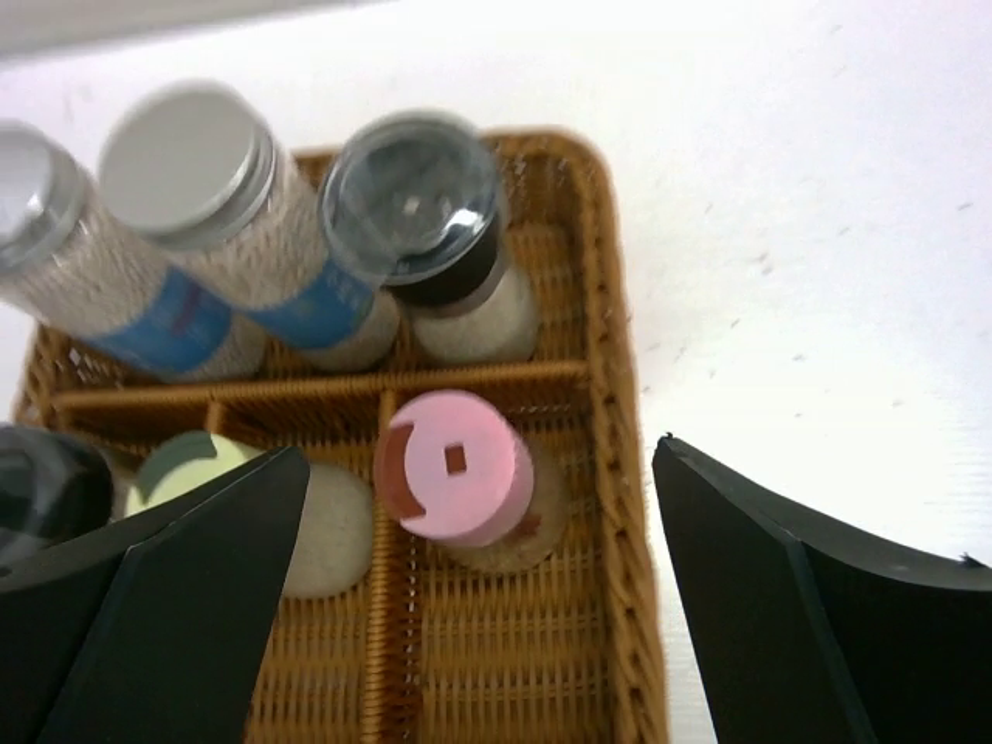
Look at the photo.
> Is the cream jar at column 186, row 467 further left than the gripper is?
yes
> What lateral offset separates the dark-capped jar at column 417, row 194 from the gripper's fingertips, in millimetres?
For the dark-capped jar at column 417, row 194: 21 millimetres left.
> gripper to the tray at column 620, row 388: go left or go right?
For the tray at column 620, row 388, it's right.
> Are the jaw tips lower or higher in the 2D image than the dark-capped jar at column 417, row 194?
In the 2D image, the jaw tips appear lower than the dark-capped jar at column 417, row 194.
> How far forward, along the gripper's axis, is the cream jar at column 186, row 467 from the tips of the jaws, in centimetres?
2.9 centimetres forward.
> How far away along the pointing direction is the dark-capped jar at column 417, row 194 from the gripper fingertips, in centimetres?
Around 9.2 centimetres forward.
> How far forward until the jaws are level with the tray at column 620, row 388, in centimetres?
Close to 7.2 centimetres.
